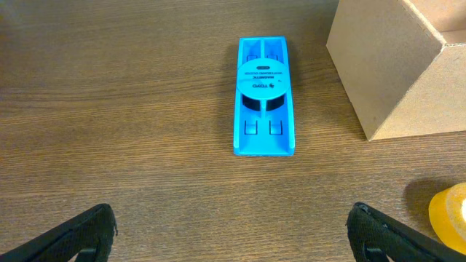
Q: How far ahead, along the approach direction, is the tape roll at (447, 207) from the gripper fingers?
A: 2 inches forward.
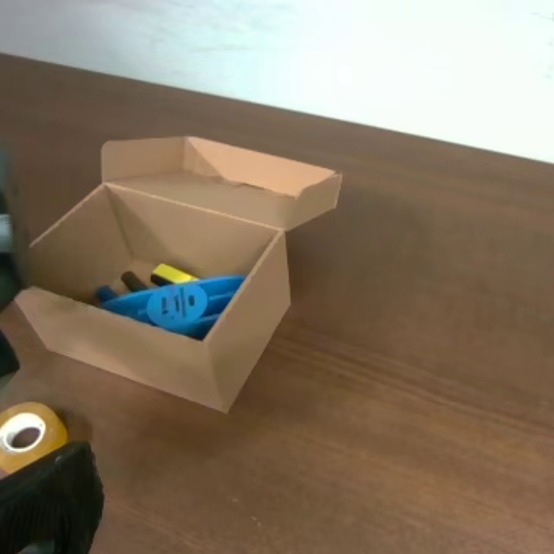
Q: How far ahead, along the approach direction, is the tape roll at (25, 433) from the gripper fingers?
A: 10 inches forward.
